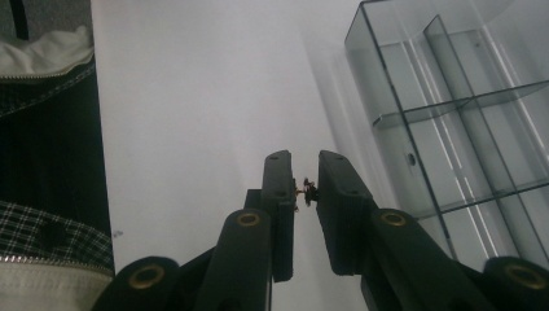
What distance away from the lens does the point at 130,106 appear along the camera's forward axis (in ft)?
0.583

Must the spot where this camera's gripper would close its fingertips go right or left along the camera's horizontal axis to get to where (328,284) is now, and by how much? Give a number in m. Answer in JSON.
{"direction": "right", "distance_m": 0.022}

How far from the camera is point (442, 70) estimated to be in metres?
0.196

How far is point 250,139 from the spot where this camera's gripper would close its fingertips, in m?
0.072

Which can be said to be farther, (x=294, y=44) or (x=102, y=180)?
(x=294, y=44)

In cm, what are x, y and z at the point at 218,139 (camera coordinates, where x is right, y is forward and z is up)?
(-3.5, 17.7, 1.0)

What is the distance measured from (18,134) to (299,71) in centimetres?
19.8

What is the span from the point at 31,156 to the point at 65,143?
0.068 feet

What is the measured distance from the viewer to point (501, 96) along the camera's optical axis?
180mm

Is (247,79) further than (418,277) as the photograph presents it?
Yes

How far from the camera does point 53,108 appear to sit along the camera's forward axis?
21.0cm

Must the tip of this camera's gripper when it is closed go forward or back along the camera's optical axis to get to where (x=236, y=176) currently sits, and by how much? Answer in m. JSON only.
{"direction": "forward", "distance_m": 0.059}

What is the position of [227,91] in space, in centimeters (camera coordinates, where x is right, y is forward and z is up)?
(-3.1, 18.6, 4.2)

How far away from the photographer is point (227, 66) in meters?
0.190

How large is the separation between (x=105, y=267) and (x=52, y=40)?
23.8 centimetres

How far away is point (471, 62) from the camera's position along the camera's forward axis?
205mm

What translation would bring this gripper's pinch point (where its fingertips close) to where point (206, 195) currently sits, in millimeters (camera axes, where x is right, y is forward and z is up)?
(-49, 55, -17)

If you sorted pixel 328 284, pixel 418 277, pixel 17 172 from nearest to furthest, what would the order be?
pixel 418 277, pixel 328 284, pixel 17 172

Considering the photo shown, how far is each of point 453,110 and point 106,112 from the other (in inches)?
8.86

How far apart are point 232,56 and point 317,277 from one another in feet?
0.497

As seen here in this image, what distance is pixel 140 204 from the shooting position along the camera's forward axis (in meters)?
0.163

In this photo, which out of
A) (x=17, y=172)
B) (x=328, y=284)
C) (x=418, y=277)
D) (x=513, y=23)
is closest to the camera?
(x=418, y=277)

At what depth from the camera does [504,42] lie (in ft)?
0.691

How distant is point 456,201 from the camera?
0.576 feet

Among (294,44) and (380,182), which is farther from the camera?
(294,44)

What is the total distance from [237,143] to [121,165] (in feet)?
0.232

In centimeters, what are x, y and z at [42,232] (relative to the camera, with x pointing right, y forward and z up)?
(-14.3, 17.2, -4.8)
